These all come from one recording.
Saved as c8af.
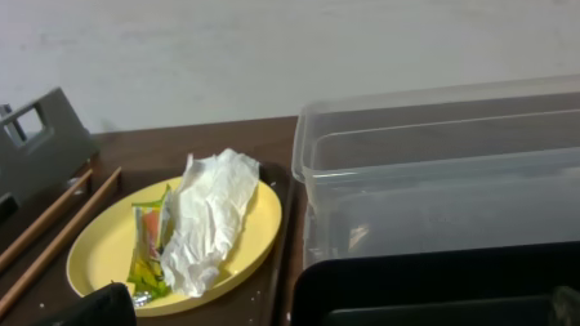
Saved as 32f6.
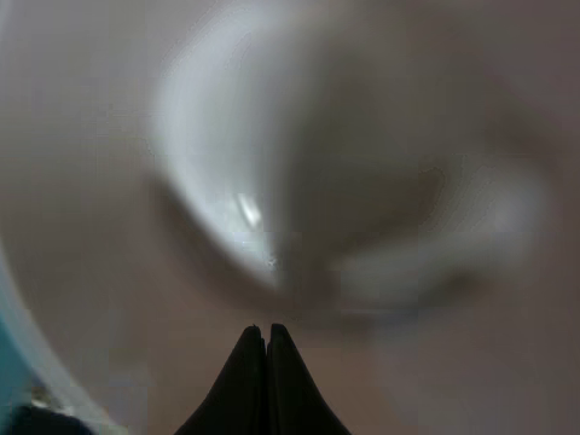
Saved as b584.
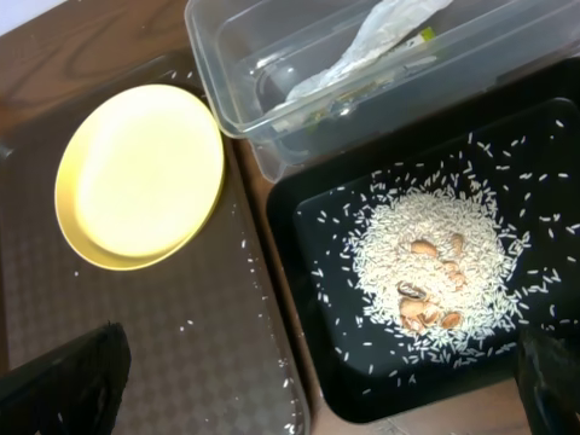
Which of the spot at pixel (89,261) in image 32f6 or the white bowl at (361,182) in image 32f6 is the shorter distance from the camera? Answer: the white bowl at (361,182) in image 32f6
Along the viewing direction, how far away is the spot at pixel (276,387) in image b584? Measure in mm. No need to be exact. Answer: approximately 316 mm
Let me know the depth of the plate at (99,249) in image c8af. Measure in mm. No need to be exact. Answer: approximately 397 mm
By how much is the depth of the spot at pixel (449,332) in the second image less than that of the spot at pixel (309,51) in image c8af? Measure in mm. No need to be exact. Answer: 458 mm
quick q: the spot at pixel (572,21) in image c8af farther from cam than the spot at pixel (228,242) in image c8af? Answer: yes
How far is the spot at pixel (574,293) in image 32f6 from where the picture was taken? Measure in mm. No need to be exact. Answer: approximately 105 mm
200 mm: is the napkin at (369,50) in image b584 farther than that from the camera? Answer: yes
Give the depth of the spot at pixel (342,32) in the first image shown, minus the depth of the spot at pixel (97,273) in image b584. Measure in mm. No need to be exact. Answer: 162 mm
